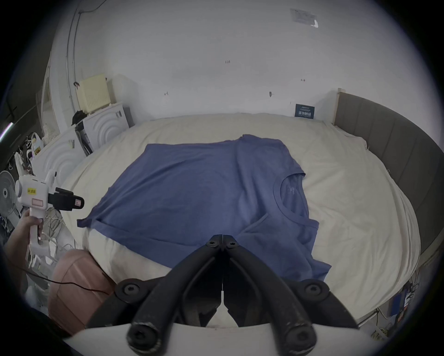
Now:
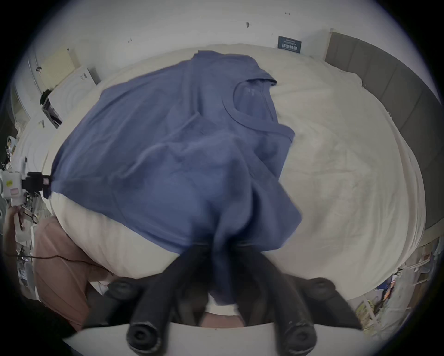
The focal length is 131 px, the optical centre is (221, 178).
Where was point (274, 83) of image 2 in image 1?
[304, 175]
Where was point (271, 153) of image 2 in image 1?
[307, 239]
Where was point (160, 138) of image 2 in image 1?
[237, 224]
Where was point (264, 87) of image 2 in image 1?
[298, 182]
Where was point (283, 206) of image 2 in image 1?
[312, 266]
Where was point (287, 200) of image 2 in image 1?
[314, 262]
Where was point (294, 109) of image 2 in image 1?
[318, 201]
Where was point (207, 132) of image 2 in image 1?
[270, 224]
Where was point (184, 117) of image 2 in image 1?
[252, 210]
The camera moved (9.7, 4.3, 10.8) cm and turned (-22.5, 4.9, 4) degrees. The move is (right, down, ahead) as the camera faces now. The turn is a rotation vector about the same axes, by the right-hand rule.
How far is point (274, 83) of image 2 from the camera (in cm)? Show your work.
In image 1: (304, 175)
Lens distortion: too large to triangulate
Depth ~ 21.4 cm
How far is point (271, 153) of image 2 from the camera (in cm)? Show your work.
In image 1: (307, 239)
Lens distortion: too large to triangulate
Depth ~ 14.1 cm
